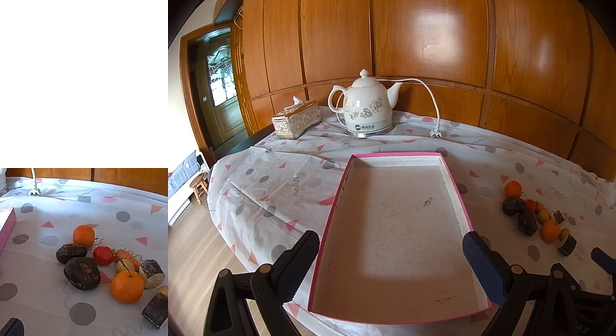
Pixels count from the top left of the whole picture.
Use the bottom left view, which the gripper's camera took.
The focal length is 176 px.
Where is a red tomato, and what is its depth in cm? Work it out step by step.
Location: (103, 255)
Endpoints: (97, 246), (110, 263)
Apparent span = sqrt((110 - 97)^2 + (263 - 246)^2) = 21 px
Physical span: about 3.1 cm
Distance = focal length * physical span / apparent span = 176 * 3.1 / 21 = 26.0 cm
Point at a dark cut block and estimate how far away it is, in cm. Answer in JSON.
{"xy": [159, 306], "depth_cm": 17.5}
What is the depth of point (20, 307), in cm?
19.1
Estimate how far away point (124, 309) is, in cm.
20.4
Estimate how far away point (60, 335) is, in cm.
17.2
